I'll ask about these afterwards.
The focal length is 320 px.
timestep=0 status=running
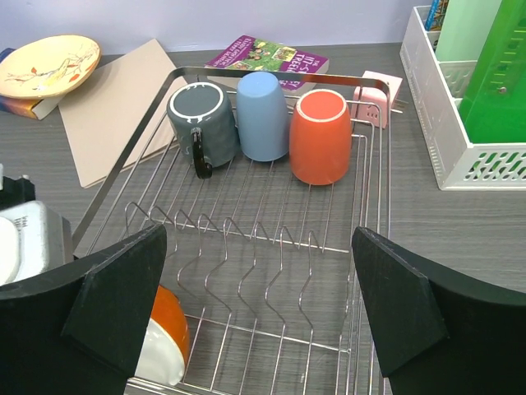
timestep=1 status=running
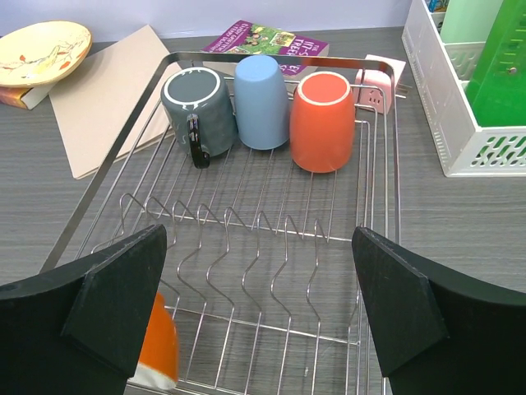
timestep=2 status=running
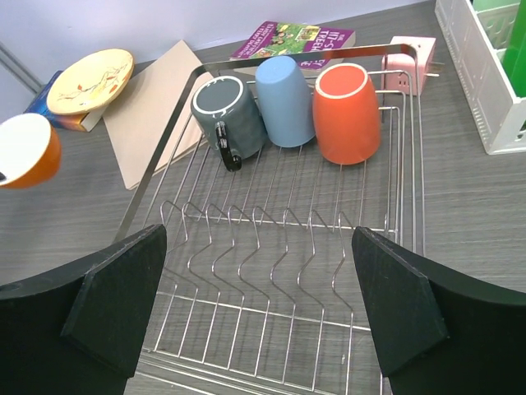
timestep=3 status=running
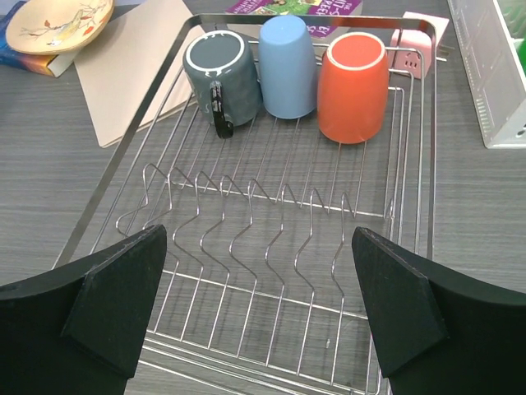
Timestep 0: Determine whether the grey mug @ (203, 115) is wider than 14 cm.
No.
